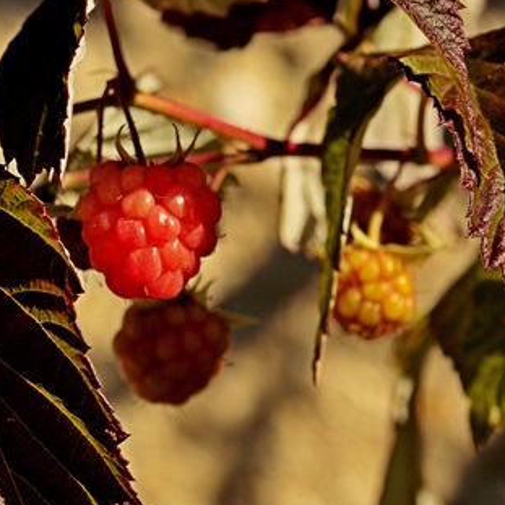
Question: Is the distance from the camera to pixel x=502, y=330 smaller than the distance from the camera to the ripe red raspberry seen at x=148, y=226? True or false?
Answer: false

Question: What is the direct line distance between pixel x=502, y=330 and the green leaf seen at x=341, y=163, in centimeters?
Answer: 5.1 cm

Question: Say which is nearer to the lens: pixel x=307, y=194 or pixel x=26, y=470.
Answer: pixel x=26, y=470

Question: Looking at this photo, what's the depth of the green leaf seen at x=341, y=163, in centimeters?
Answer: 24.7 cm

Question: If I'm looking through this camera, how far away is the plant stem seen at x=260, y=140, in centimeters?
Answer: 26.4 cm

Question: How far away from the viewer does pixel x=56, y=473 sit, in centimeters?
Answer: 23.2 cm

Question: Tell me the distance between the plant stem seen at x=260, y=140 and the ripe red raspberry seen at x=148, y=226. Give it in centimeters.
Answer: 3.5 cm

